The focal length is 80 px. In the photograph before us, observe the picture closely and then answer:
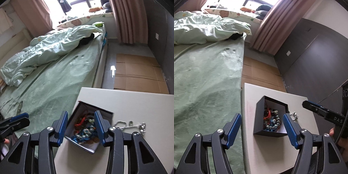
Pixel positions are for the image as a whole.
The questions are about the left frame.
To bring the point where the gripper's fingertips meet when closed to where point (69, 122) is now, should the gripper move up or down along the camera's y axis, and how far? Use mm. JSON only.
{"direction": "down", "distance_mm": 54}

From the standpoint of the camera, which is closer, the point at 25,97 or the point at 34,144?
the point at 34,144

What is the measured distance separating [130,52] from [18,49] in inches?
96.81

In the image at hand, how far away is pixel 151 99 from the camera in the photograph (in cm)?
22.7

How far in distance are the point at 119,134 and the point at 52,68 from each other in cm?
55.9

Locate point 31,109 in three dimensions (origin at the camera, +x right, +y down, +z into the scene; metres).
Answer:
(-0.279, 0.114, 0.339)

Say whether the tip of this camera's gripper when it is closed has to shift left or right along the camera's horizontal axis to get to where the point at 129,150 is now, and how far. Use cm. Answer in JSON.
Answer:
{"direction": "right", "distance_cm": 5.5}

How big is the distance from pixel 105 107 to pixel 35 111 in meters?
0.320

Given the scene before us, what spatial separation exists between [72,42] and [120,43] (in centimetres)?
121.5

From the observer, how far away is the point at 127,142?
0.208ft

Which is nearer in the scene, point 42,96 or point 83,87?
point 83,87

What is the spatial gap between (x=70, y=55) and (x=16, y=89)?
1.856 ft

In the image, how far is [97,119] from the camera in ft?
0.321

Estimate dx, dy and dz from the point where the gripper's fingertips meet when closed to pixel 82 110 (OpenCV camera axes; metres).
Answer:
(-0.005, 0.027, 0.122)

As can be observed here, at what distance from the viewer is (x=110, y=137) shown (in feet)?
0.225

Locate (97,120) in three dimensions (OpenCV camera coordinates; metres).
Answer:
(0.014, 0.043, 0.100)

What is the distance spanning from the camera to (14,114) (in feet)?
1.192

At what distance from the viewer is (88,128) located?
0.201 meters

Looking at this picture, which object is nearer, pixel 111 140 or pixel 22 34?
pixel 111 140

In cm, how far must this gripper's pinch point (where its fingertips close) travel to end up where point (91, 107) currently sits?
10.6

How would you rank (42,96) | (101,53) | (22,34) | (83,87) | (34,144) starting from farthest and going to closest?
(22,34) > (101,53) > (42,96) > (83,87) > (34,144)

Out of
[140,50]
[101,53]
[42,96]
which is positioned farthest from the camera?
[140,50]

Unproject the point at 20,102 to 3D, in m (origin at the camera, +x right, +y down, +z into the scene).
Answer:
(-0.441, 0.094, 0.411)

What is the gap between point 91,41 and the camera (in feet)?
2.112

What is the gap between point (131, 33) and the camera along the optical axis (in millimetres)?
1049

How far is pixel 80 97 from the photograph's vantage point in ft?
1.040

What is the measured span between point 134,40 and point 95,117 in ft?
5.293
